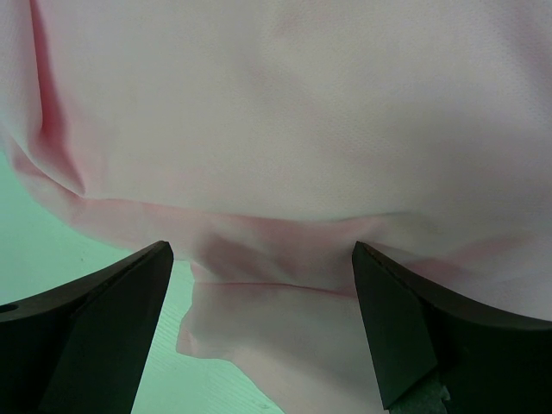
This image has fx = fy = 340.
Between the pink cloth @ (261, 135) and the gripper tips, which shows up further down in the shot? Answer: the gripper tips
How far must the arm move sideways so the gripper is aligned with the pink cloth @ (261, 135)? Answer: 0.1 cm left
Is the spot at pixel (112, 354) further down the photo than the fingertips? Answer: yes
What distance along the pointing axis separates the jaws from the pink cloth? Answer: around 4.8 cm
